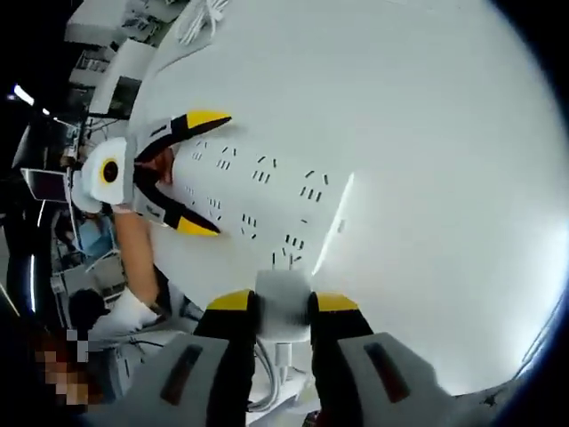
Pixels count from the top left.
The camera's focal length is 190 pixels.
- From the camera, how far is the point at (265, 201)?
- About 15.2 centimeters
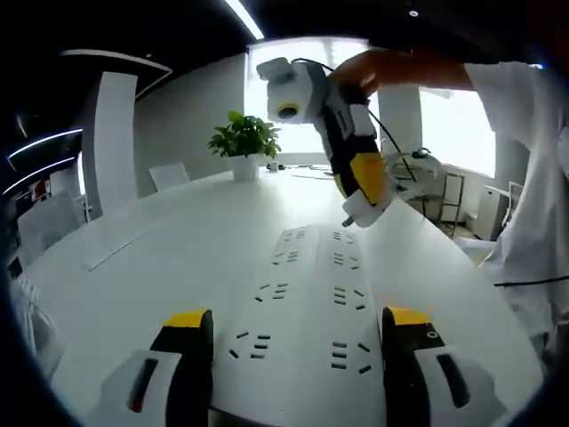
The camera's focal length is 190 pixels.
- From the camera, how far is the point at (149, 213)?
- About 45.1 centimeters
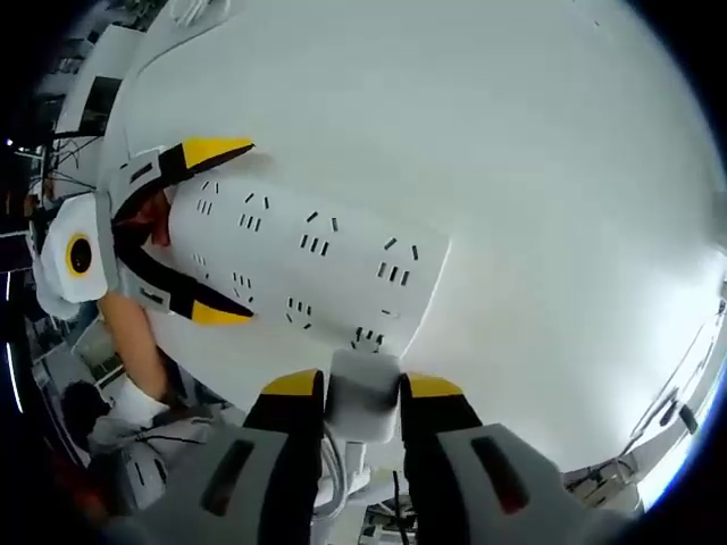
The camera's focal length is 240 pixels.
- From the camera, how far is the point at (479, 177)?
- About 12.7 centimeters
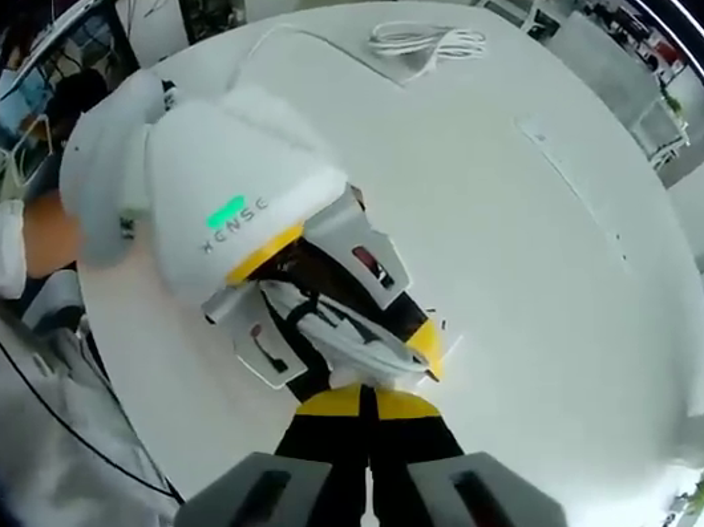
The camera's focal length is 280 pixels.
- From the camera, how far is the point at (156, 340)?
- About 18.8 centimeters
